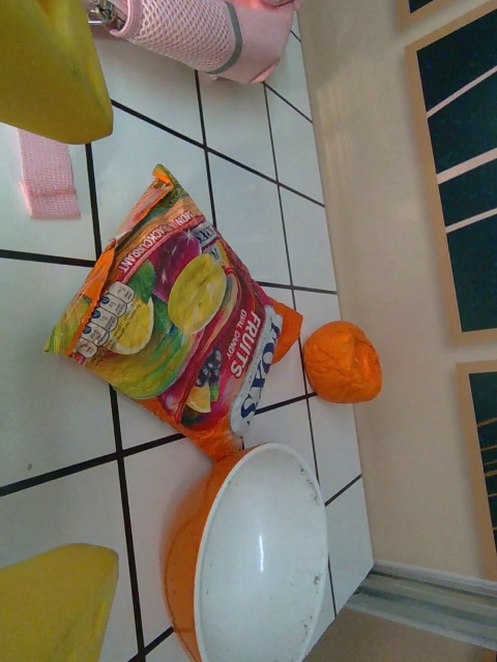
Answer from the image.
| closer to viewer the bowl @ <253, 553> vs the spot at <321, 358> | the bowl @ <253, 553> |
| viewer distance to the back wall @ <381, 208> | 460 mm |
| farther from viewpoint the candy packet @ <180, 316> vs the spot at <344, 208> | the spot at <344, 208> |
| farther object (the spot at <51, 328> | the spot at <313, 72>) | the spot at <313, 72> |
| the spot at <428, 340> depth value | 436 mm |
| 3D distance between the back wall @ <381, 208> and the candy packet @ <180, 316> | 336 mm |
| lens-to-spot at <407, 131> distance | 443 mm |
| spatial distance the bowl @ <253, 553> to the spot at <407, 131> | 439 mm |
